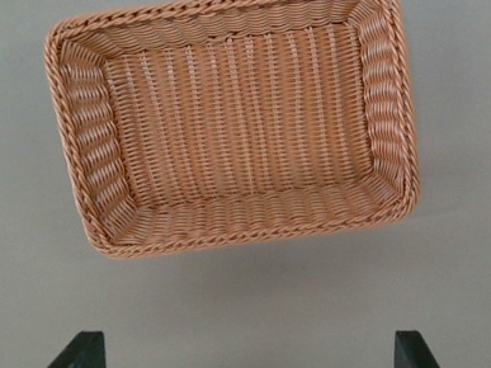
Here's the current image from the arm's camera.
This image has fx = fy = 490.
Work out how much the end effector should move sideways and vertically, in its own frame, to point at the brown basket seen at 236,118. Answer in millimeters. 39 mm to the left / 70 mm up
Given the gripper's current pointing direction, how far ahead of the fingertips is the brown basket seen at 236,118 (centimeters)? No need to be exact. approx. 38 cm
